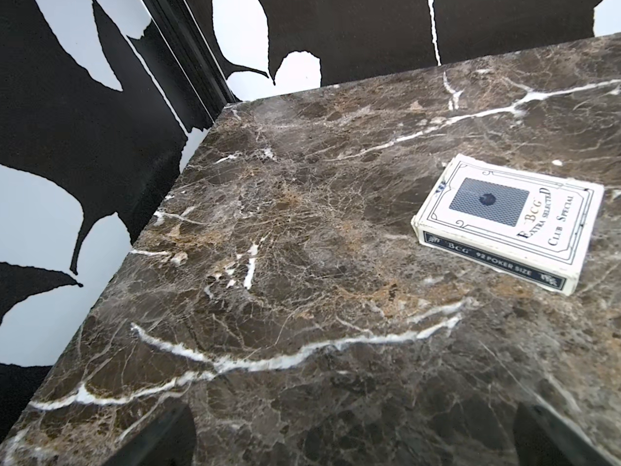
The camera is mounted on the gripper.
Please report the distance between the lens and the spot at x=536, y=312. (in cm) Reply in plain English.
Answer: Along the camera's viewing axis, the spot at x=536, y=312 is 15.7cm out.
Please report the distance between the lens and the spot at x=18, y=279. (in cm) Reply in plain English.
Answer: Along the camera's viewing axis, the spot at x=18, y=279 is 28.3cm out.
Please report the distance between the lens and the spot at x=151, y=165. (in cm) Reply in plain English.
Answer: Along the camera's viewing axis, the spot at x=151, y=165 is 39.7cm out.
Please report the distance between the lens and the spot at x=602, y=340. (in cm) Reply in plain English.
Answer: Along the camera's viewing axis, the spot at x=602, y=340 is 13.8cm out.
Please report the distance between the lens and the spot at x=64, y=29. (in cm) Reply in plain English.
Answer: Along the camera's viewing axis, the spot at x=64, y=29 is 32.4cm out.
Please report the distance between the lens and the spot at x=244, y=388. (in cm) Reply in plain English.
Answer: Along the camera's viewing axis, the spot at x=244, y=388 is 19.3cm out.
